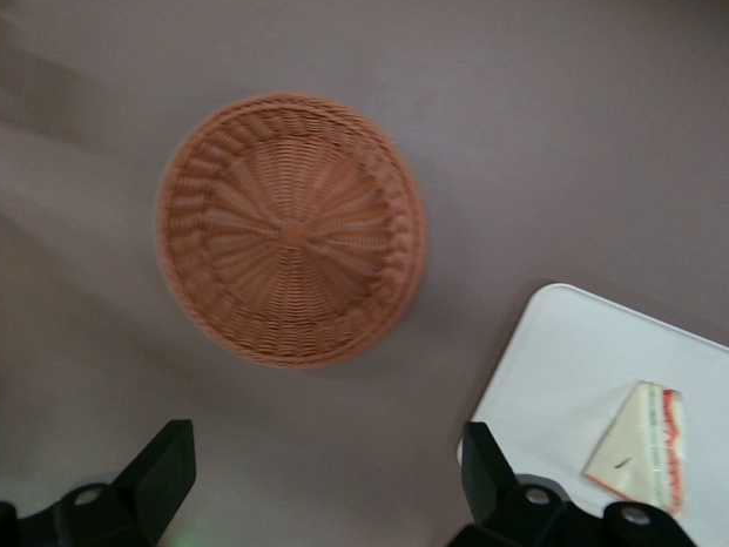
Does pixel x=27, y=105 or pixel x=234, y=537 sit farther from the camera?
pixel x=234, y=537
Does pixel x=73, y=528 or pixel x=483, y=195 sit farther from the camera?
pixel x=483, y=195
Compute the depth of pixel x=310, y=148 in camera coordinates. Use mm. Number only.
506
What's the straight distance from pixel x=310, y=148 over to pixel x=483, y=195, in mm? Number only.
200
is pixel x=114, y=187 further away than 300mm from cam
yep
please estimate depth for pixel x=364, y=306
Use mm. Number only.
524
Q: distance between pixel x=364, y=306 and pixel x=73, y=528, in mm? Number only.
436
